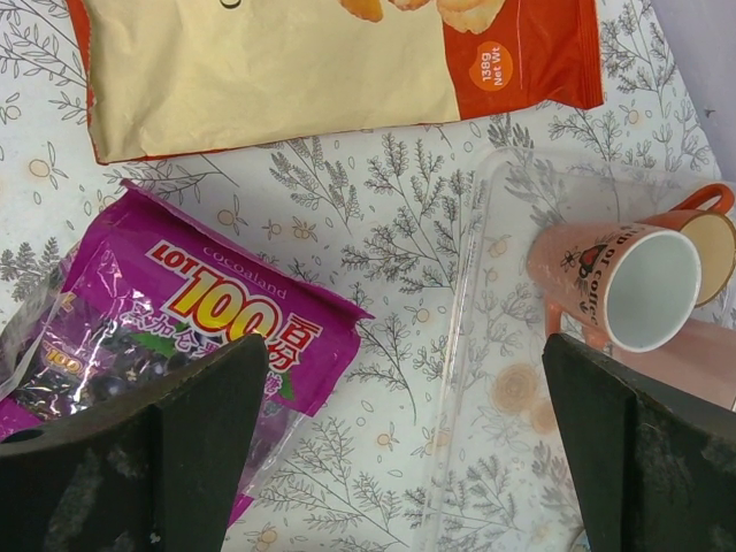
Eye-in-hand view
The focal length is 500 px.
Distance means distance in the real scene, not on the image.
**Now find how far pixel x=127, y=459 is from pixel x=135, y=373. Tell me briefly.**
Estimated: 145mm.

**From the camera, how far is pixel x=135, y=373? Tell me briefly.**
Close to 212mm.

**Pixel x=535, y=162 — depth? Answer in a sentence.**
It's about 320mm away.

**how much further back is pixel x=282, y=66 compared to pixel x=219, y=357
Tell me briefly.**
by 133mm

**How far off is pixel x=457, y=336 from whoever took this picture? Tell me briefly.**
333mm from the camera.

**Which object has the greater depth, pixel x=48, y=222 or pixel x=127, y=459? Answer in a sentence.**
Pixel x=48, y=222 is farther.

